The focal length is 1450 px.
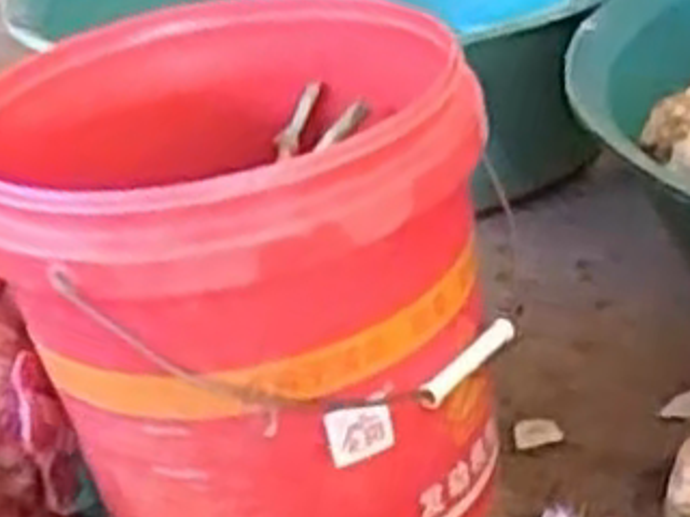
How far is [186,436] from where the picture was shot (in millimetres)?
717

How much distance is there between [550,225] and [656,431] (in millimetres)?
305

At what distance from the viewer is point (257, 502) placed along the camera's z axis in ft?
2.39

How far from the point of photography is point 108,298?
0.66 meters

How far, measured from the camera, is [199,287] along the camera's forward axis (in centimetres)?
65.4

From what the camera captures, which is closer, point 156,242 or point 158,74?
point 156,242

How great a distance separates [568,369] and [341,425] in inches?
11.23

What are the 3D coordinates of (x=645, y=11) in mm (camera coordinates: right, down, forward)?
(219, -182, 1053)

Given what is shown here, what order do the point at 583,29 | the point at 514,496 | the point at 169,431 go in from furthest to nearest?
the point at 583,29 > the point at 514,496 > the point at 169,431

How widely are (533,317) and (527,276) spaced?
54 mm

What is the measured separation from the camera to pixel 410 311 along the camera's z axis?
2.310ft

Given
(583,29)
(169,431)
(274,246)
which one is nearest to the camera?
(274,246)

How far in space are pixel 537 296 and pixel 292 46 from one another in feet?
0.93

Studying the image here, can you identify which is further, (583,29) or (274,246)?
(583,29)

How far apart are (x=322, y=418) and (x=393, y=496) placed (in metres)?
0.06

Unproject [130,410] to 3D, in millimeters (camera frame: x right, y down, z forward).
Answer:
(-101, 73, 718)

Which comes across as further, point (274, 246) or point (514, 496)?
point (514, 496)

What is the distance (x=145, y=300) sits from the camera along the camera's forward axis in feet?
2.16

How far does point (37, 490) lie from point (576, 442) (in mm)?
309

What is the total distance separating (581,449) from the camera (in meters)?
0.86

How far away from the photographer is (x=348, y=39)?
85.0 cm

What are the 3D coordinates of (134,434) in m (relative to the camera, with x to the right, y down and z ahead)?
(-0.101, 0.086, 0.728)

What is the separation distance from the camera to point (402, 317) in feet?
2.31
